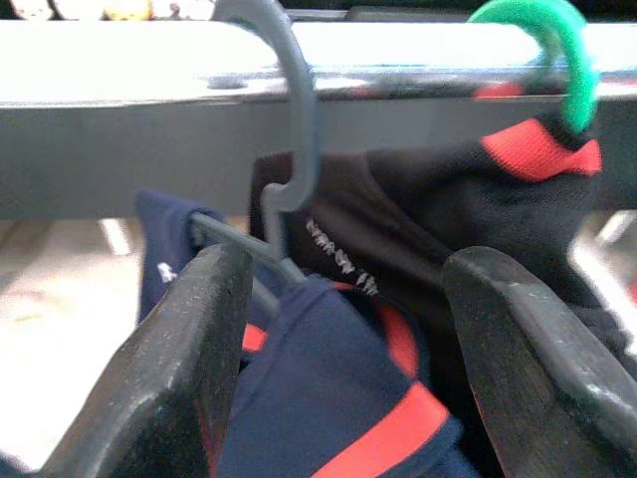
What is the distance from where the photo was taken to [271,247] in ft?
0.73

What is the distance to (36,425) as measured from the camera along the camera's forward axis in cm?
83.4

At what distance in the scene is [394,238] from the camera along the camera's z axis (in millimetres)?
172

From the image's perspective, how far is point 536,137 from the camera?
11.4cm

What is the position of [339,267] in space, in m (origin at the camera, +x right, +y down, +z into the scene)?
(0.008, 0.014, 0.197)

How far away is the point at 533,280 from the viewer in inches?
2.97

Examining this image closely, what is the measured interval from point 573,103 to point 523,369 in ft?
0.24

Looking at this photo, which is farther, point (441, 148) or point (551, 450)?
point (441, 148)

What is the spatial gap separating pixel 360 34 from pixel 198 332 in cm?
8.7

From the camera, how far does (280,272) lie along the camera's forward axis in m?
0.21

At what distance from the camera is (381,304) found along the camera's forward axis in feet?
0.60

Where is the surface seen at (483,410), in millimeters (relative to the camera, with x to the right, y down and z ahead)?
(33, 35, 82)

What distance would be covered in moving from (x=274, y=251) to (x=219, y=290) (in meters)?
0.15

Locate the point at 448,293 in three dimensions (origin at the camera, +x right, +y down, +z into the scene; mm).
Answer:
(32, 14, 105)

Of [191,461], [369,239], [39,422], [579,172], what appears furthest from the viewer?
[39,422]

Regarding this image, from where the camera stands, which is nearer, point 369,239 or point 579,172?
point 579,172

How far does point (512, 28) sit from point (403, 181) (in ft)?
0.20

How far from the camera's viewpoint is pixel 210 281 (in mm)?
75

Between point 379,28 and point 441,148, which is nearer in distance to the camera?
point 379,28

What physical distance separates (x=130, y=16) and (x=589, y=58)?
1.09 meters

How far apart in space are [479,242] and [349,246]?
6.9 centimetres

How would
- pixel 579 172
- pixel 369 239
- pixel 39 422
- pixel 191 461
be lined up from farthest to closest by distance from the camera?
pixel 39 422, pixel 369 239, pixel 579 172, pixel 191 461

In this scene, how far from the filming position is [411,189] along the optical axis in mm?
152
